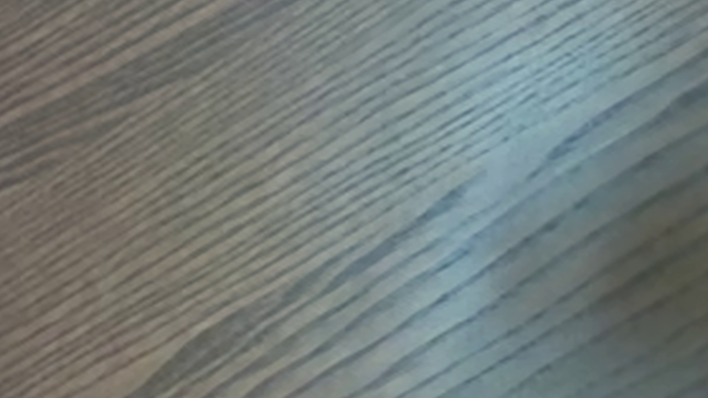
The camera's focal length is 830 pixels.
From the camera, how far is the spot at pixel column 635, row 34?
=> 258 mm
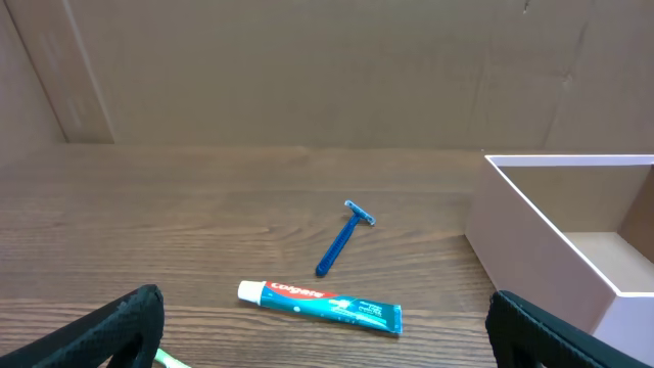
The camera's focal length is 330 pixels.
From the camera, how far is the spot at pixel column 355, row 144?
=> 618 mm
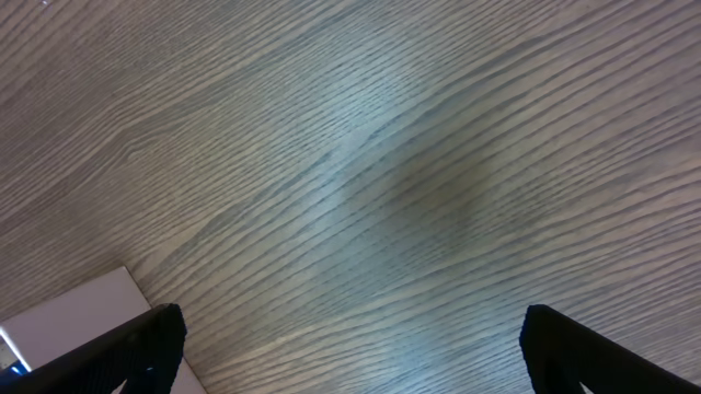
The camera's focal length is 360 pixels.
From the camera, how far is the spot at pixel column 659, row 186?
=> 250 mm
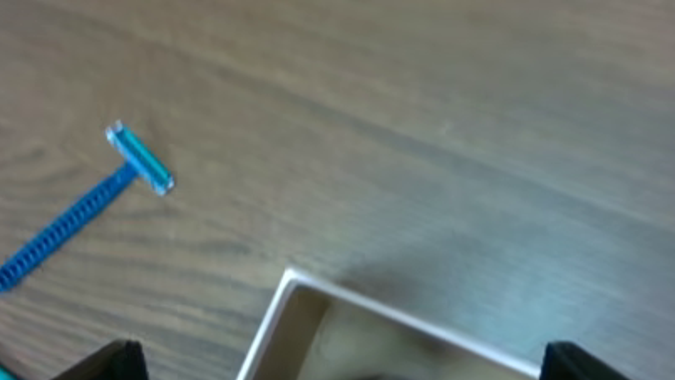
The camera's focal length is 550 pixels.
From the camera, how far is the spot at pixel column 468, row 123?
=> 302 mm
